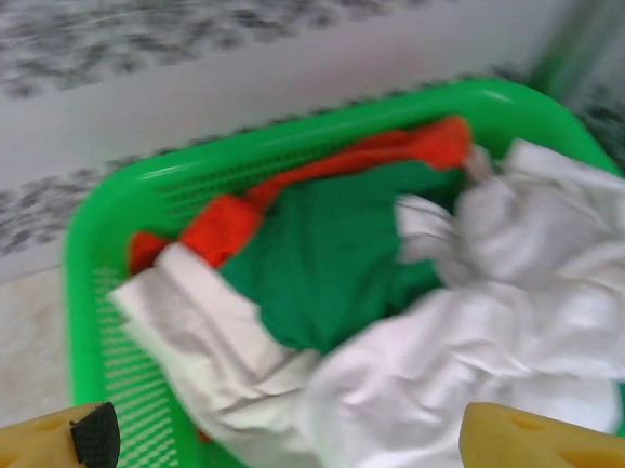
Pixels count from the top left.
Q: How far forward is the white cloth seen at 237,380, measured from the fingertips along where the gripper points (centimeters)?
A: 16.2 centimeters
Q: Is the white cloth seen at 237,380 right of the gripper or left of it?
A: left
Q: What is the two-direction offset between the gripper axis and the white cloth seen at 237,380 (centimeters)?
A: 3.4 centimeters left; 12.9 centimeters down
